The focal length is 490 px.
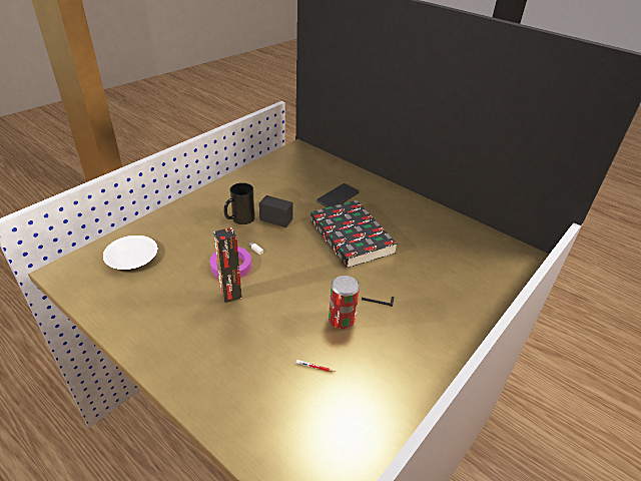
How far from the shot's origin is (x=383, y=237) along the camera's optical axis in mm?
1416

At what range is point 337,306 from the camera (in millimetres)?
1144

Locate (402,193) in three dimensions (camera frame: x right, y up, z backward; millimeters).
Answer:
(275, 157, -1658)

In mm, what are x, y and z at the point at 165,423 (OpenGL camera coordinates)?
(-596, -703, -1897)

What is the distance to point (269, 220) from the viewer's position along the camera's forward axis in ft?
4.908

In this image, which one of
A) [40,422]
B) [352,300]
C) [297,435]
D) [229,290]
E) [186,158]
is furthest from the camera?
[40,422]

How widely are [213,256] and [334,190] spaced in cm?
49.5

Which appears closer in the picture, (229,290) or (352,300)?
(352,300)

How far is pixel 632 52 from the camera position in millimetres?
1090

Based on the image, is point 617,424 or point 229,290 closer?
point 229,290

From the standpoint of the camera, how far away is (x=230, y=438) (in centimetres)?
96.6

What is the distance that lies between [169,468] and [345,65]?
60.11 inches

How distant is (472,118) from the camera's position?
1406 millimetres

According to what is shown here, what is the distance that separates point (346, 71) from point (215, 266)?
2.574 ft

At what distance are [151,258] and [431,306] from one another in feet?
2.462

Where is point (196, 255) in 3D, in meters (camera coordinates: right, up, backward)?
(-0.345, -0.041, -1.376)

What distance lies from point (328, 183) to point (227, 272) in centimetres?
62.3

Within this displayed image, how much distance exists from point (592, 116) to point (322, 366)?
2.897 feet

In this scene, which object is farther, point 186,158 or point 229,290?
point 186,158

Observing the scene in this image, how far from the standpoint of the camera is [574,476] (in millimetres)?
1807

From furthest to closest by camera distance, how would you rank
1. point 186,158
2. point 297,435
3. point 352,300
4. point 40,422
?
point 40,422
point 186,158
point 352,300
point 297,435

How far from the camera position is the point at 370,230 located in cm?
143.8

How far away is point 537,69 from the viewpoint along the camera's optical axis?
1230 millimetres
